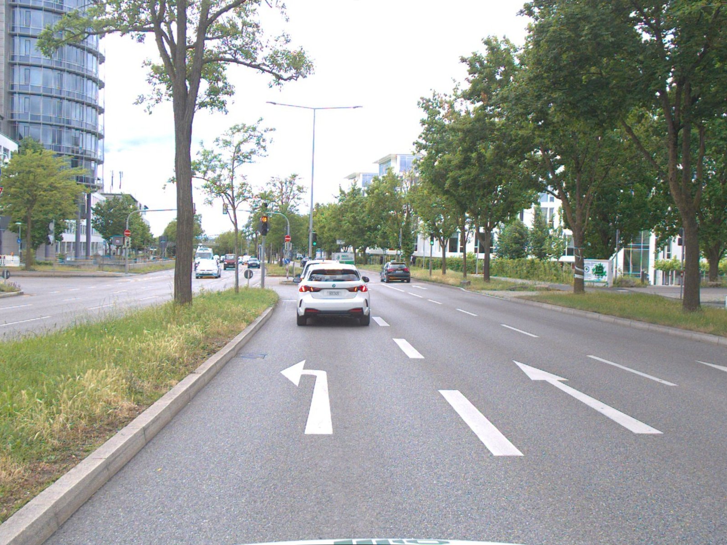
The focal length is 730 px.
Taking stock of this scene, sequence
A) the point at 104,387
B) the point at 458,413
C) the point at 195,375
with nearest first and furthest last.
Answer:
the point at 104,387
the point at 458,413
the point at 195,375

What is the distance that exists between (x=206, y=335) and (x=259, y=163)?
1632cm

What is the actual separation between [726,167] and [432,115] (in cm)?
1688

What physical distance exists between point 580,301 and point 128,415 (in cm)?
1914

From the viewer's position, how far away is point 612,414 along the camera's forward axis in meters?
7.57

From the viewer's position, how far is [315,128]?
49582 millimetres

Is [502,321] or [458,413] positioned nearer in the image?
[458,413]

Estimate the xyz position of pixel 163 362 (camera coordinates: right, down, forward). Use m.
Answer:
(-2.47, 1.06, 9.05)

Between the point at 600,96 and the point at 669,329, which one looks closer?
the point at 669,329

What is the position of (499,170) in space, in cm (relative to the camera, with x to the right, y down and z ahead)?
(589, -425, 3197)

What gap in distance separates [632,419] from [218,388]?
4742 millimetres

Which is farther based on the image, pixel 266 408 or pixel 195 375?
pixel 195 375

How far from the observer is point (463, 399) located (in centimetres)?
828

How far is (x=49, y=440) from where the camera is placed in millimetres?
5498

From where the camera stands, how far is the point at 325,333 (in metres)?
15.9

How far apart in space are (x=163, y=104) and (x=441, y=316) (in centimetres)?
925

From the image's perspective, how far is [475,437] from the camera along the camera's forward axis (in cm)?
657

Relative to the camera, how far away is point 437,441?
6.36 m

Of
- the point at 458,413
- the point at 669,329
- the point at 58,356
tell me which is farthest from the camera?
the point at 669,329

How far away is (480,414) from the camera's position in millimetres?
7487

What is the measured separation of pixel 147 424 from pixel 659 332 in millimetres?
13014

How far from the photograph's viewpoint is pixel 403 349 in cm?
1290

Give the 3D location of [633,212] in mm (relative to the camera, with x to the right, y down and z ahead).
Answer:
(15025, -3195, 41092)
